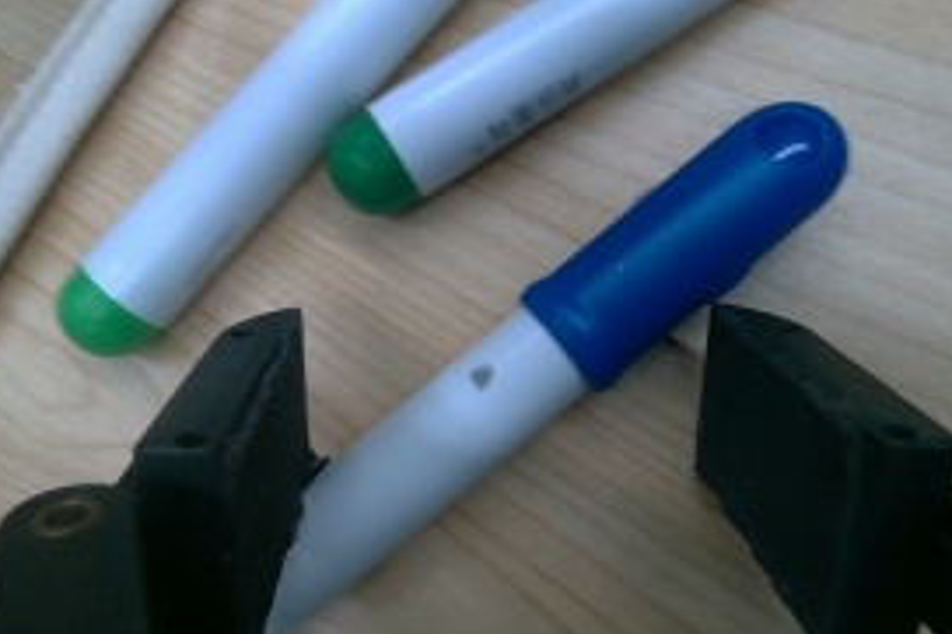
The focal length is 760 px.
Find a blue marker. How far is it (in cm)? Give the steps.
Pixel: (670, 257)
Edge pixels: (506, 324), (569, 404)
Apparent size = √((569 − 506)² + (404 − 324)²) = 102 px
True size ≈ 1.3 cm
Distance from the camera = focal length × true size ÷ apparent size = 760 × 1.3 ÷ 102 = 9.7 cm
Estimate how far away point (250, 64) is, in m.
0.125
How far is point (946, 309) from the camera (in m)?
0.106
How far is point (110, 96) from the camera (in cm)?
12.6
